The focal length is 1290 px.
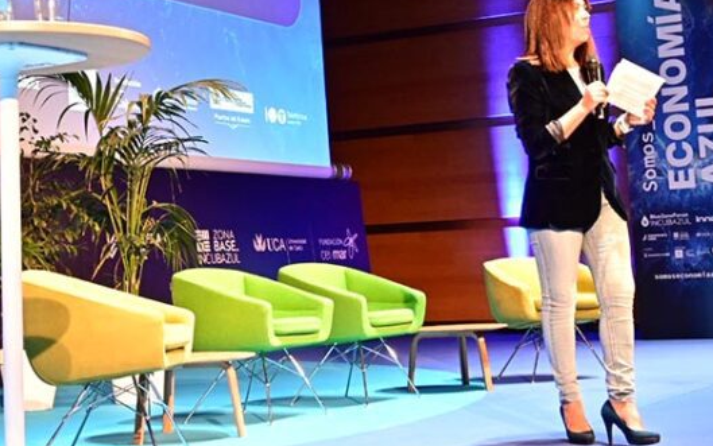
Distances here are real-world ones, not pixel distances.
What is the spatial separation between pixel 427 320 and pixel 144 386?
6.00m

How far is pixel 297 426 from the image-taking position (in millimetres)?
5256

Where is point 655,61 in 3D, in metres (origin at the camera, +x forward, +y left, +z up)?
(8.66, -2.03, 1.10)

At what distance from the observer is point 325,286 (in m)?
6.36

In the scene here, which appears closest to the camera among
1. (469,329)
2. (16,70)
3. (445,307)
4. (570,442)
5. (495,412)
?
(16,70)

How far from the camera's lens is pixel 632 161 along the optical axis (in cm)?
878

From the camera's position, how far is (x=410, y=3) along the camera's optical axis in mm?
10911

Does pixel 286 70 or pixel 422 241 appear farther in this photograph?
pixel 422 241

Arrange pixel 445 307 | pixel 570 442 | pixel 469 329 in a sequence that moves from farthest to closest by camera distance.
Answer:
pixel 445 307, pixel 469 329, pixel 570 442

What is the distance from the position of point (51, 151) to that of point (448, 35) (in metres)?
4.94

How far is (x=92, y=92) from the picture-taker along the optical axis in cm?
623

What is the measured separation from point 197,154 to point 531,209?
410 centimetres

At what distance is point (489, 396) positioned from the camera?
231 inches

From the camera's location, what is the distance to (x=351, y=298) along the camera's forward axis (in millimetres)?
6161

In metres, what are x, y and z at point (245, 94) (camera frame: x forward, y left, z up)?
(8.32, 0.71, 0.83)

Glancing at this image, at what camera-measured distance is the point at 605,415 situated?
13.1 ft

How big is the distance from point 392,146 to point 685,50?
3124 millimetres

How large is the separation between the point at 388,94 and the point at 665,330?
3464mm

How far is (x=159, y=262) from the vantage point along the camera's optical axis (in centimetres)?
783

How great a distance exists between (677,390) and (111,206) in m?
2.75

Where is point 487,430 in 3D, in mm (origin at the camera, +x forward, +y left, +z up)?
(4646, -471, -748)

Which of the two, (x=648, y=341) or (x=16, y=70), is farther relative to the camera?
(x=648, y=341)

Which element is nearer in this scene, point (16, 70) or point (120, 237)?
point (16, 70)
